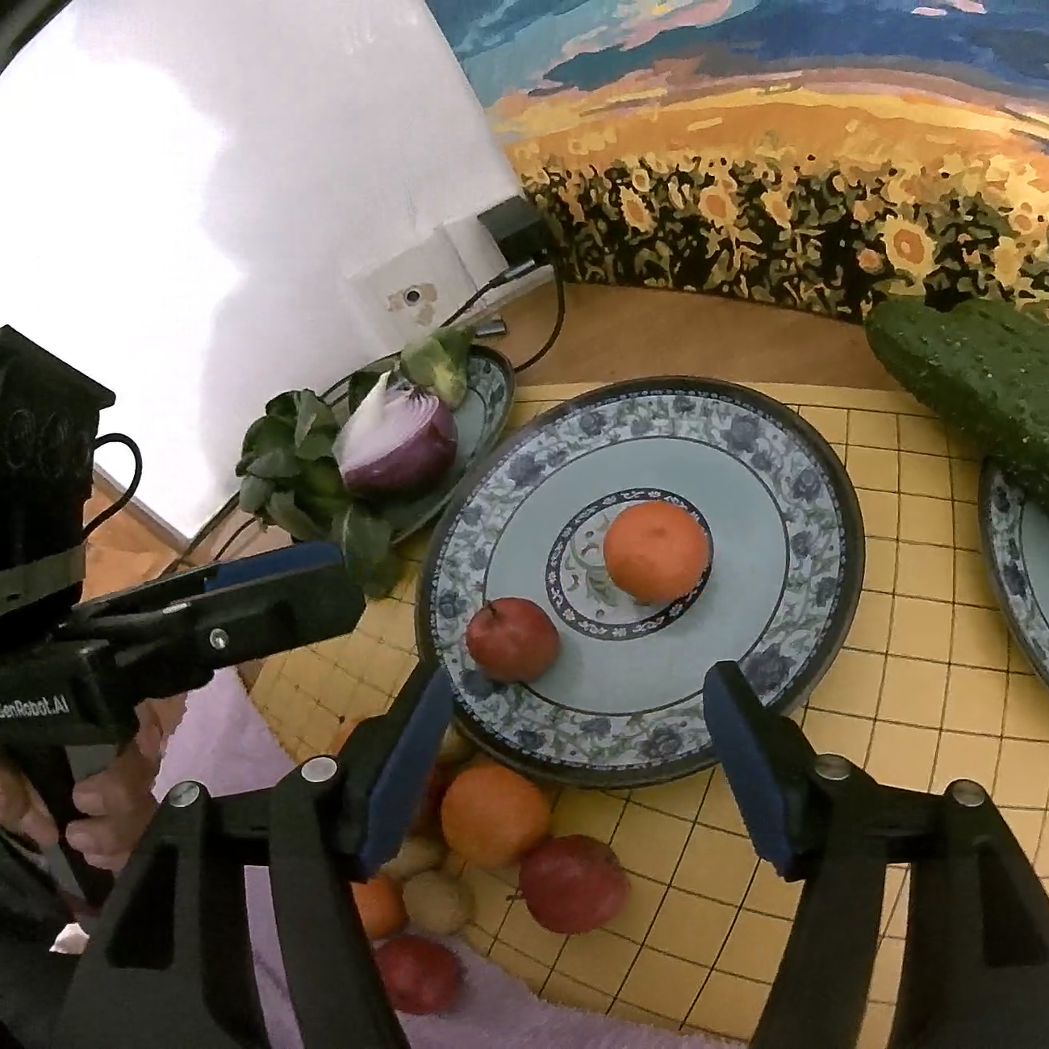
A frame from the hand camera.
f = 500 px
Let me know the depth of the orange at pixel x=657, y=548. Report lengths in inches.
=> Approx. 6.2in
